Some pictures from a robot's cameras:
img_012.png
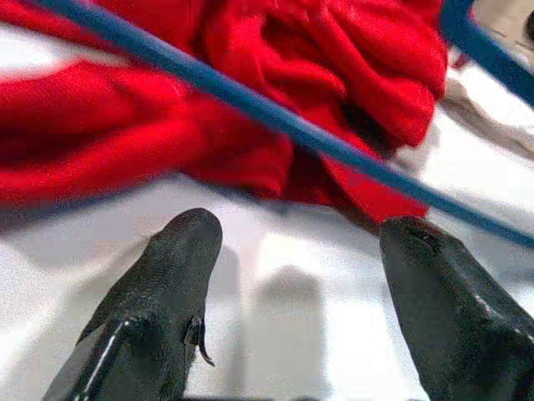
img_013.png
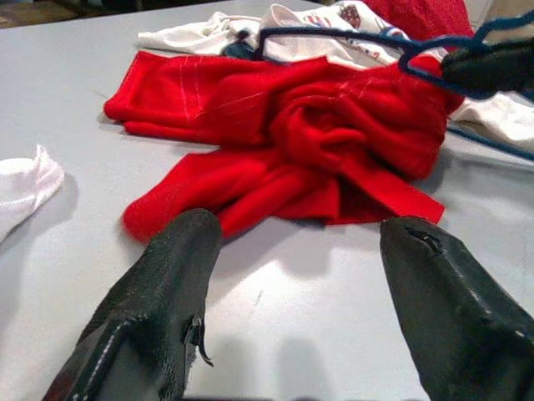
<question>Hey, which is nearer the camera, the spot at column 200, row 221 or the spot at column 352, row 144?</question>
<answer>the spot at column 200, row 221</answer>
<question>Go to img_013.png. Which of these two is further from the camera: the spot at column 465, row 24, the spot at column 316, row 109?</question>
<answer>the spot at column 465, row 24</answer>
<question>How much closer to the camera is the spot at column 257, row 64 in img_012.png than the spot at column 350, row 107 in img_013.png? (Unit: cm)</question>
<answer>10.3 cm</answer>
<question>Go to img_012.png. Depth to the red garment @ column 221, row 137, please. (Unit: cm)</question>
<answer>approx. 12.4 cm</answer>
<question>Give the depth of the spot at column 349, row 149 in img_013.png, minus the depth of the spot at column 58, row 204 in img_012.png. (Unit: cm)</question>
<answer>12.1 cm</answer>
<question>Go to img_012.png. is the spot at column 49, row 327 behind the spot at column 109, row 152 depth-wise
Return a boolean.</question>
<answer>false</answer>
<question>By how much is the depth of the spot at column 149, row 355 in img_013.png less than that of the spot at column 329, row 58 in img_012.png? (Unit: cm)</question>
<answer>9.2 cm</answer>
